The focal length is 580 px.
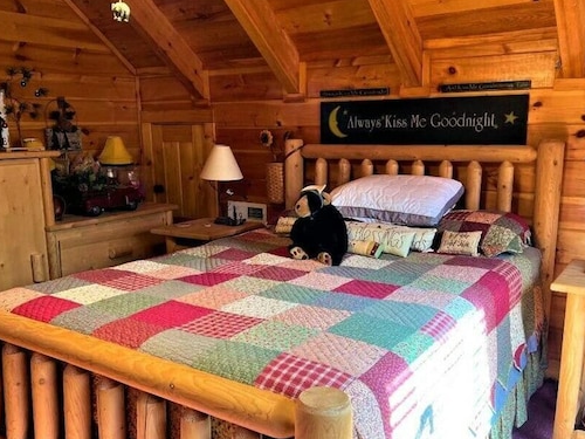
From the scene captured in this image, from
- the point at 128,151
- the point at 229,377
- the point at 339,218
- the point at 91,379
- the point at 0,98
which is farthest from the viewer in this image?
the point at 128,151

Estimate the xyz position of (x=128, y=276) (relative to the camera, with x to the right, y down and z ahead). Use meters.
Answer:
(-0.63, 0.22, 2.20)

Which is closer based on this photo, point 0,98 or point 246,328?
point 246,328

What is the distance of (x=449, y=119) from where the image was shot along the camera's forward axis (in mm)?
2965

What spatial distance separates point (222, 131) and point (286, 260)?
5.44 ft

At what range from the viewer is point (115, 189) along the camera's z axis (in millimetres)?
3468

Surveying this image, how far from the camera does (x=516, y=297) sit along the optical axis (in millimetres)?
2257

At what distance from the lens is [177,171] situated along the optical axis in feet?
13.6

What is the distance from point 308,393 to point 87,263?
2.49 m

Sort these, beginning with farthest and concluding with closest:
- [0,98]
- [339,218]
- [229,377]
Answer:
[0,98]
[339,218]
[229,377]

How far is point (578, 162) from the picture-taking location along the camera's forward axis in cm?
266

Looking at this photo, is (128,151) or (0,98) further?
(128,151)

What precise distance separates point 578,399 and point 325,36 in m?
2.15

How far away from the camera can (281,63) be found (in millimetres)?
3278

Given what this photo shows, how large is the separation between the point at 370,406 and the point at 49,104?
3.10 m

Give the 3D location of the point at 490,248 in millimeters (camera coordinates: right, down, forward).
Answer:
(834, 124, 2445)

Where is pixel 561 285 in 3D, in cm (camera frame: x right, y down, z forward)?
(97, 24, 210)

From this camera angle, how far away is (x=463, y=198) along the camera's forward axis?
2950 mm

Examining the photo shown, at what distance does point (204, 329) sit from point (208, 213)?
245 cm

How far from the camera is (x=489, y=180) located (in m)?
2.92

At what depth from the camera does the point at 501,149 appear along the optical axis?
2791mm

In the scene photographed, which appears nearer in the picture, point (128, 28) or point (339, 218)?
point (339, 218)

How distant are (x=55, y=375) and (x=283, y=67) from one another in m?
2.21
